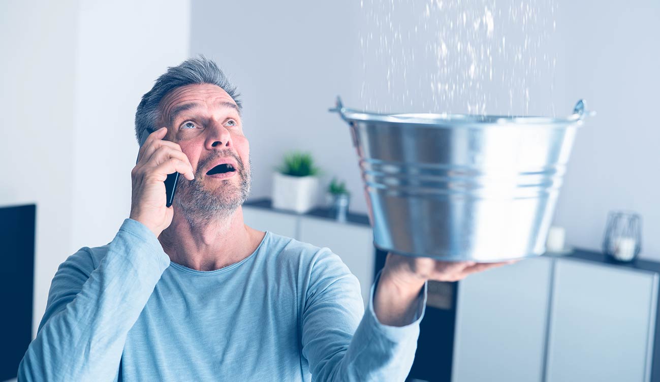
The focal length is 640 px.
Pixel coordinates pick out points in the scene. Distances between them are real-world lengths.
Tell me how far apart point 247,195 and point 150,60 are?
241cm

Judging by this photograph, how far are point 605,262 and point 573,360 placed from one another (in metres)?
0.47

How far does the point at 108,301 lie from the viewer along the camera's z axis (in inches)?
42.9

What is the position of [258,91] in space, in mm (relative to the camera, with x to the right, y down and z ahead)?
(-462, -641, 4109)

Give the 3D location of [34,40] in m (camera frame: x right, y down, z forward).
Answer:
(-1.30, -0.66, 2.79)

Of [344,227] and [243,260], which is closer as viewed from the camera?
[243,260]

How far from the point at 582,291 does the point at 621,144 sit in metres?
0.76

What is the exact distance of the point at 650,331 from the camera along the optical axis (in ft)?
8.91

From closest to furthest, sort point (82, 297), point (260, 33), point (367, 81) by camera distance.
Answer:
point (82, 297)
point (367, 81)
point (260, 33)

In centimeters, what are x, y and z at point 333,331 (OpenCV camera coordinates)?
(1, 24, 108)

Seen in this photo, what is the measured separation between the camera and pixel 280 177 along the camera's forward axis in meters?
3.74

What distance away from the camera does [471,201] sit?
2.06 feet

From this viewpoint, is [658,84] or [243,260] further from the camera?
[658,84]

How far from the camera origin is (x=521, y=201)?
0.64 meters

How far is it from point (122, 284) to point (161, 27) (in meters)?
2.95

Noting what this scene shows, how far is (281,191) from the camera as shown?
12.3 ft

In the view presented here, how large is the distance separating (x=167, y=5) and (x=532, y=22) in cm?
212

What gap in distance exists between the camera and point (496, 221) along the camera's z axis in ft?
2.08

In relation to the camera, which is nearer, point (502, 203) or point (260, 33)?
point (502, 203)

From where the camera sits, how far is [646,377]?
274cm

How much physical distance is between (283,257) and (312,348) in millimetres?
304

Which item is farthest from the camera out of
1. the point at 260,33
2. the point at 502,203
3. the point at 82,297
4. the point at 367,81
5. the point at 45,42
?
the point at 260,33

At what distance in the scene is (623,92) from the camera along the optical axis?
9.95 feet
